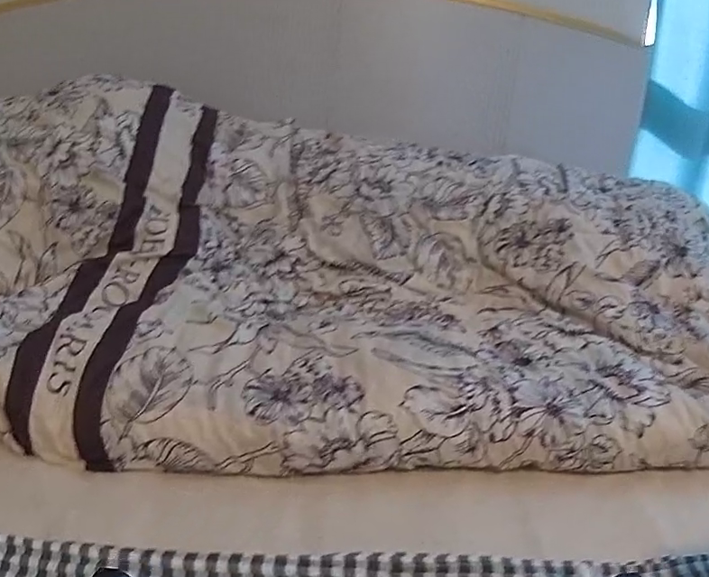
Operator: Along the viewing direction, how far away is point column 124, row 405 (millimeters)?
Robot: 504
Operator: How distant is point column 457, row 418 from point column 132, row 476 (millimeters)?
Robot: 326
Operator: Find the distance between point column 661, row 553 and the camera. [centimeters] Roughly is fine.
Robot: 43
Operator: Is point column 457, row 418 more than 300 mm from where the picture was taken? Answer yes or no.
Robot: yes
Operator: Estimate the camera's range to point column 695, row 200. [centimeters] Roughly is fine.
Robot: 86
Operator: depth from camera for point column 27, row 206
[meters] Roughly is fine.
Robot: 0.70
